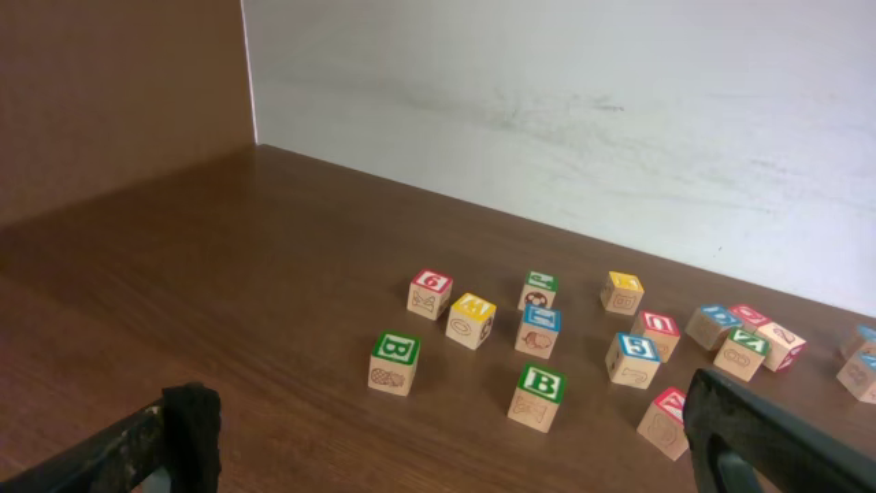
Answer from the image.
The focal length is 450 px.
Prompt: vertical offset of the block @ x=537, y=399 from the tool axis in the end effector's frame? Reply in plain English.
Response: The up/down move of the end effector in its own frame that lines it up with the block @ x=537, y=399 is 15.1 centimeters down.

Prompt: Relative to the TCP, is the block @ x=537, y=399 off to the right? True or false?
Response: true

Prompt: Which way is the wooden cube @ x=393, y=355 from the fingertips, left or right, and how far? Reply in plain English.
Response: To line the gripper up with the wooden cube @ x=393, y=355, it needs to move 3.2 centimeters to the left.

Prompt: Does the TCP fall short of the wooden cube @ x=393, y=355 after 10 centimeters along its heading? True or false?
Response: true

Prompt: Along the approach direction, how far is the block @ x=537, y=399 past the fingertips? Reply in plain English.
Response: The remaining forward travel before the fingers are even with the block @ x=537, y=399 is 15.3 centimeters.

